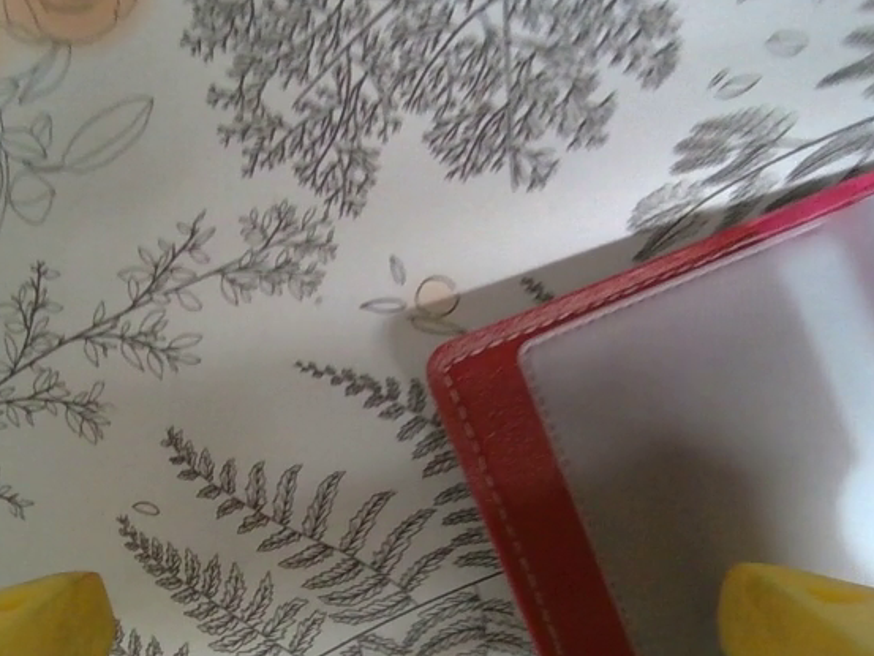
Projected onto the approach axis, the distance from the fingertips to the red card holder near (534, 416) comes to 0.9in.
Relative to where the gripper currently aims, the red card holder lies 0.8in to the right and 0.7in up.
